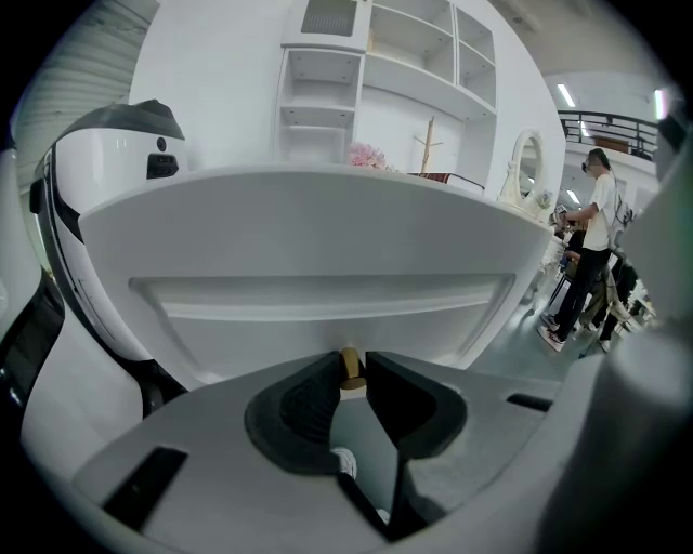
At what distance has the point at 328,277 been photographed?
83mm

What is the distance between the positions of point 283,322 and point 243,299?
2.6 cm

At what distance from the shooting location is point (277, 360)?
102 mm

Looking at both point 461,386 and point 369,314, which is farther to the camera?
point 369,314

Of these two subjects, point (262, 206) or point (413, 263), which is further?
point (413, 263)

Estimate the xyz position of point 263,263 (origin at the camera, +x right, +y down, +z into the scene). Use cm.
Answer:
(-4.0, -0.6, 7.2)

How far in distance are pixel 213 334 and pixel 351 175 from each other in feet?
0.406

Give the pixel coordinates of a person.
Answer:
(591, 249)

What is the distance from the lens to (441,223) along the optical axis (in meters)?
0.078

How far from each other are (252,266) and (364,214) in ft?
0.190

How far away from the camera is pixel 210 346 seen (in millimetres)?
92

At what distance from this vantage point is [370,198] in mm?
67

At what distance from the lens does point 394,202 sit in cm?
6.9

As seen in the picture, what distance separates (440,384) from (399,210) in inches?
3.05

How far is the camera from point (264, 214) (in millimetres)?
63

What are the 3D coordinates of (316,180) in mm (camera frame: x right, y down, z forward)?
(-12, -39, 60)

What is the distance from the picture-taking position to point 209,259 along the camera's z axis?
0.217 feet

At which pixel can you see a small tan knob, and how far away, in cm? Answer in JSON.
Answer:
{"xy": [352, 366], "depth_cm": 9.6}

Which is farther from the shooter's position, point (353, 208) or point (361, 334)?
point (361, 334)
